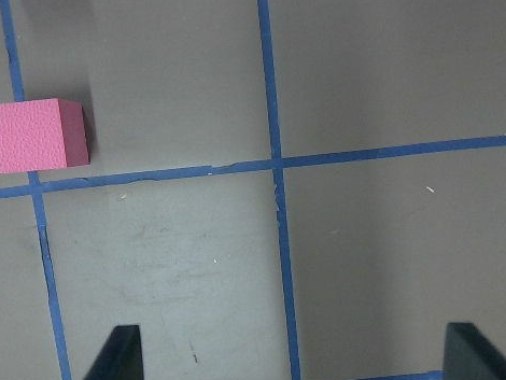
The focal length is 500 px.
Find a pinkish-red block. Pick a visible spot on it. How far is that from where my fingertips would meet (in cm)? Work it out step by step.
Where the fingertips would meet: at (292, 332), depth ≈ 15.9 cm
Pinkish-red block: at (38, 134), depth ≈ 42.9 cm
Forward = object depth − fingertip depth = 42.9 − 15.9 = 27.0 cm
Right of the fingertips ≈ -19.7 cm
Down from the fingertips ≈ -10.4 cm
Straight-line distance = √(forward² + right² + down²) = √(27.0² + (-19.7)² + (-10.4)²) = 35.0 cm
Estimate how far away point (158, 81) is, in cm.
48.0
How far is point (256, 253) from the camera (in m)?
0.507
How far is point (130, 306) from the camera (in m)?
0.518
